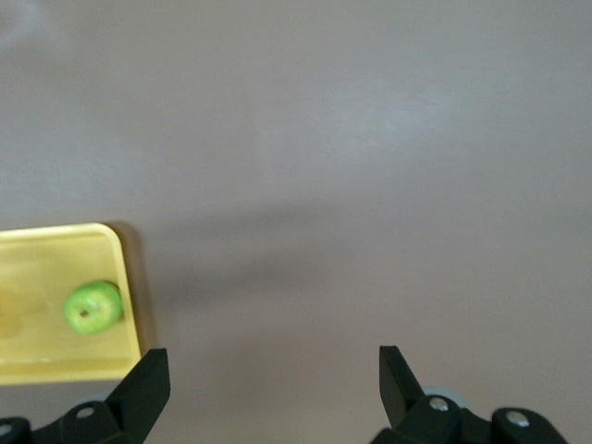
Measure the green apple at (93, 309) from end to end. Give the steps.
Real size ≈ 7.6 cm
Edges: (85, 285), (100, 331)
Size in the image = √((100 − 85)² + (331 − 285)²) = 48 px
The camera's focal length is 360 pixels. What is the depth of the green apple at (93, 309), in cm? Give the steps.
Distance = focal length × real size / size in the image = 360 × 7.6 / 48 = 57.0 cm
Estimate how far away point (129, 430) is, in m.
0.113
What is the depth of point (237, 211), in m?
0.562
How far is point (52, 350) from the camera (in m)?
0.627
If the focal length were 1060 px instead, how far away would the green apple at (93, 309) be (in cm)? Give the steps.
Distance = focal length × real size / size in the image = 1060 × 7.6 / 48 = 167.8 cm
